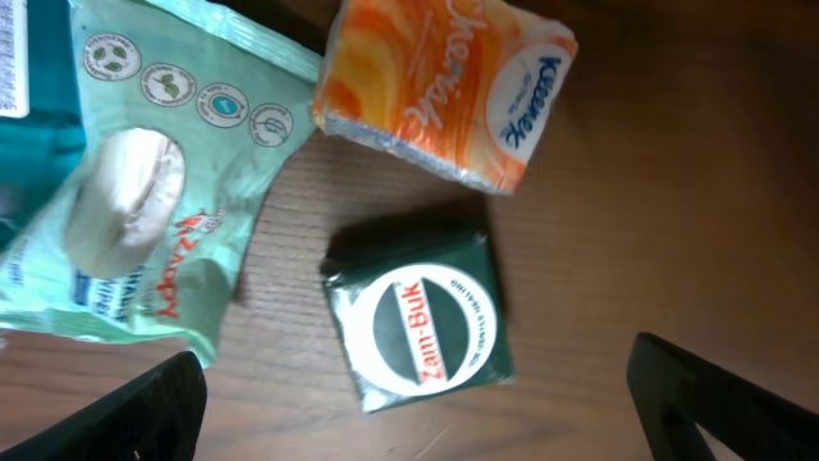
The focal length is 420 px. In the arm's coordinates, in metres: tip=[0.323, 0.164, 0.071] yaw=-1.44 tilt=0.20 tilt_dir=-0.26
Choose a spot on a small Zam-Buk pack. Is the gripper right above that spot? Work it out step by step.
Small Zam-Buk pack: at (416, 314)
Where the gripper would land: (394, 288)
Gap right in the picture: about 0.009 m
Gap up in the picture: about -0.010 m
Picture right, in the arm's axes = (cos(yaw), sin(yaw)) = (cos(-1.44), sin(-1.44)) = (0.130, -0.991)
Picture up, in the arm's axes = (-sin(yaw), cos(yaw)) = (0.991, 0.130)
Move = gap right * picture right + gap up * picture up = 0.009 * (0.130, -0.991) + (-0.010) * (0.991, 0.130) = (-0.009, -0.010) m
New position = tip + move = (0.323, 0.164) + (-0.009, -0.010) = (0.314, 0.154) m
Distance to move = sqrt((-0.009)^2 + (-0.010)^2) = 0.013 m
Lined up (within 0.02 m)? 0.013 < 0.02, so yes
